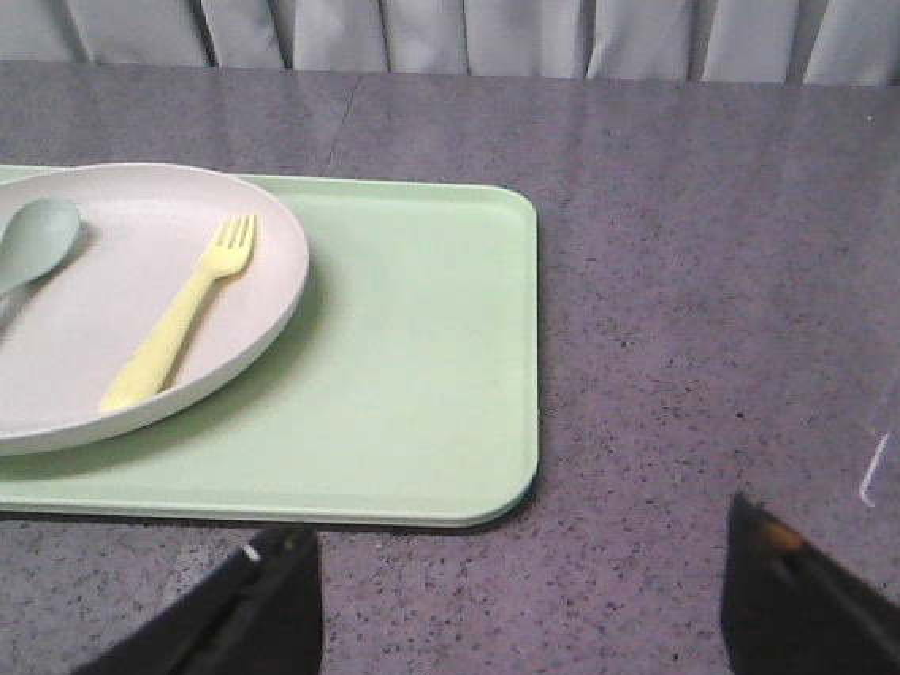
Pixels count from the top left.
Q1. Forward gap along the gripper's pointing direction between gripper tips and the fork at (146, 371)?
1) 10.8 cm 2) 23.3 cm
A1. 2)

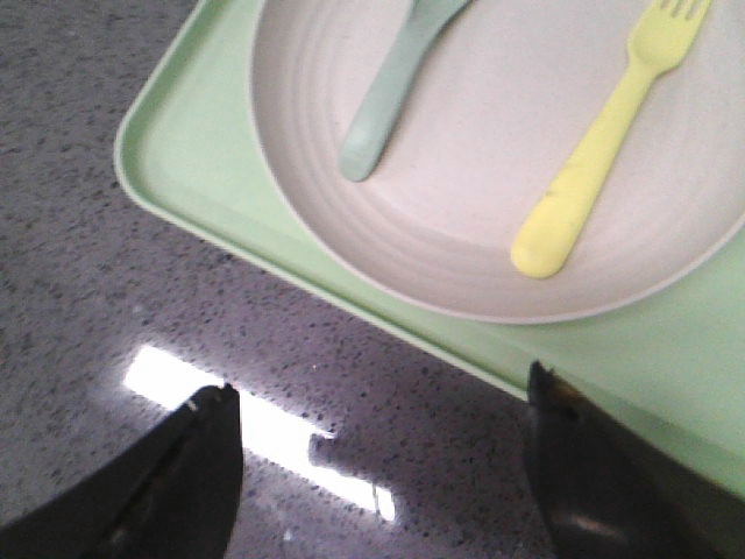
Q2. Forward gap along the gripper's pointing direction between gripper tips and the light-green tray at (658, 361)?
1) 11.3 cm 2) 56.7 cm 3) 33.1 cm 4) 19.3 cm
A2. 1)

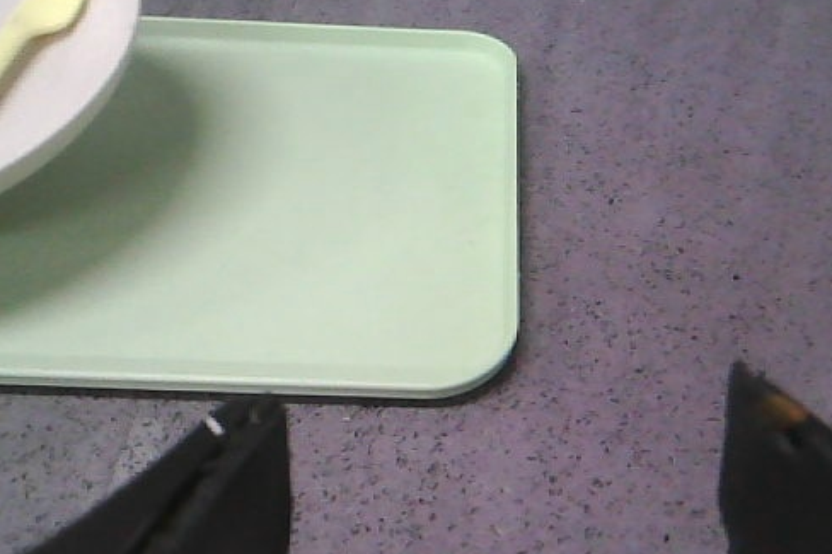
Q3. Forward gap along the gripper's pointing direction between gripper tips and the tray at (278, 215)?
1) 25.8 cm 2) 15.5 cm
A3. 1)

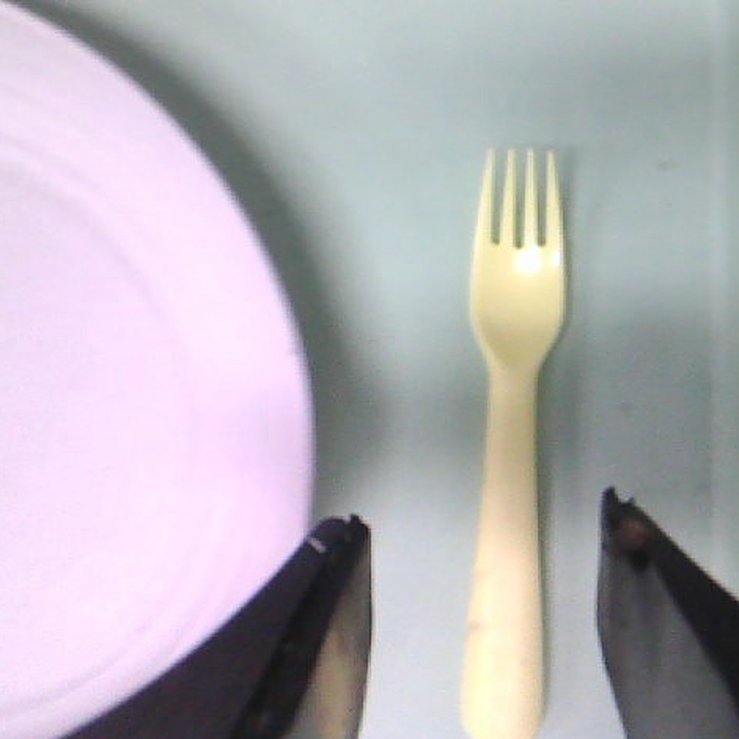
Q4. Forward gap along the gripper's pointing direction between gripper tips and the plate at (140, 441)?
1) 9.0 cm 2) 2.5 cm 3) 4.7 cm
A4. 1)

